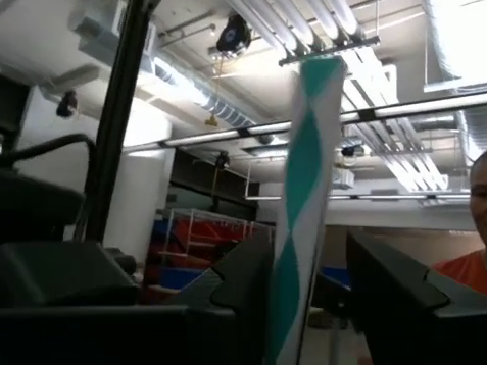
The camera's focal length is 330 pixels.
in gripper frame, up/down to the teal-and-white striped handle at (301, 193)?

1.1 inches up

How far left/right must the TCP travel to sit in line with the teal-and-white striped handle at (301, 193)?

0.2 inches to the left

